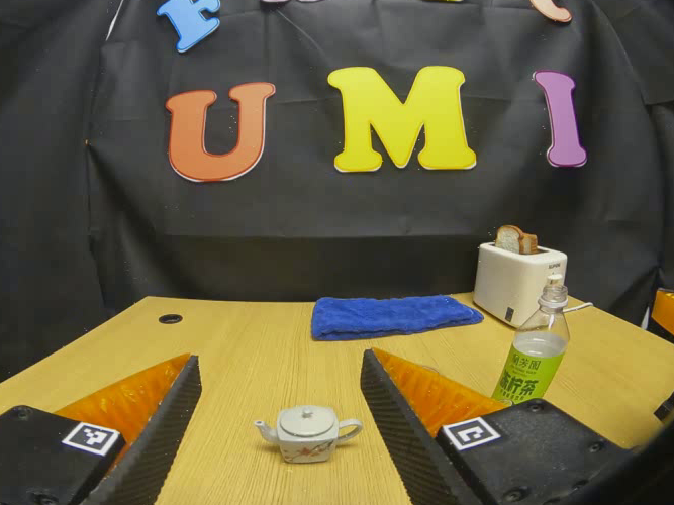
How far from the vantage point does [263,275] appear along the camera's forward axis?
0.750 m

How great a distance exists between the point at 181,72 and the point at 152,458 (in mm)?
1000

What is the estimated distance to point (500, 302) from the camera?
57.6 cm

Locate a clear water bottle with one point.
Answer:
(535, 345)

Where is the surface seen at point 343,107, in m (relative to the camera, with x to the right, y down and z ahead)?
(0.026, -0.381, 0.687)

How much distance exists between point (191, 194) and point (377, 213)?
0.454m

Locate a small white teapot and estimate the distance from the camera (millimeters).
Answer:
(307, 433), 235 millimeters

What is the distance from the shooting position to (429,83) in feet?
2.157

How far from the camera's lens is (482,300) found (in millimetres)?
646

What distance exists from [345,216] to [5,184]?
84.3 cm

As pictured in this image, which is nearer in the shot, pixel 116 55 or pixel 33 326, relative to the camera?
pixel 33 326

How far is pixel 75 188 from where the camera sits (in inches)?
25.91

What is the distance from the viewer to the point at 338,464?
256 mm

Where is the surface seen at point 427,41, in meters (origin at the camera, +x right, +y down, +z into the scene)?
(0.268, -0.594, 0.642)

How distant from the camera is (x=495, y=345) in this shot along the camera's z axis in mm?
492

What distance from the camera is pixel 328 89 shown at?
68.5 cm

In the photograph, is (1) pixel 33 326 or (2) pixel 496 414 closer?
(2) pixel 496 414

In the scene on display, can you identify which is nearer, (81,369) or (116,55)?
(81,369)

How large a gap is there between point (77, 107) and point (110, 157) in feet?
0.757
